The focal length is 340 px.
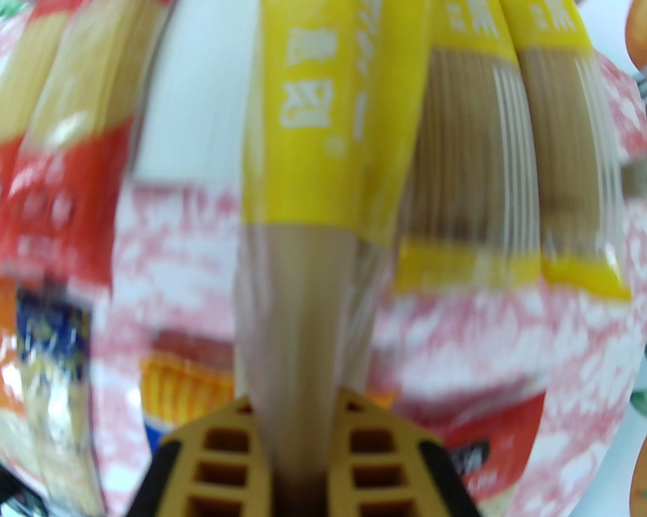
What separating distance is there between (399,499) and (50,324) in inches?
10.76

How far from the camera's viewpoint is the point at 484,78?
0.139 m

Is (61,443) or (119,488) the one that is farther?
(119,488)

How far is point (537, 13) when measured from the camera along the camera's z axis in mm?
129

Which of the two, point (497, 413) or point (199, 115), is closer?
point (199, 115)

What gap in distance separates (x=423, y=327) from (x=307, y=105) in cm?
21.1

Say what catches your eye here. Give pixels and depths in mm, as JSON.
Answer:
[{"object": "yellow spaghetti pack", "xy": [324, 151], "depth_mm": 57}]

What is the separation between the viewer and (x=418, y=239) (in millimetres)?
141

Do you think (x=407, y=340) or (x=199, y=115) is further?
(x=407, y=340)

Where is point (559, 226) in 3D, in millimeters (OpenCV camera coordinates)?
(128, -9, 130)

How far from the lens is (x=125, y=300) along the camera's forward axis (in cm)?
23.6

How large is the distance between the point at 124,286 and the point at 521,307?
31.9cm

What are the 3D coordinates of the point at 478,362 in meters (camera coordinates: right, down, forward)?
(0.139, 0.093, 0.227)

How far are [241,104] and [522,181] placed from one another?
0.153 metres

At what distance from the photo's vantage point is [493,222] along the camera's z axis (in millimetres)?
137

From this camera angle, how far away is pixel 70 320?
0.215 m

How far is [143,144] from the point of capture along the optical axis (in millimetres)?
172

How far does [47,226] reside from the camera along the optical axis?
136 mm
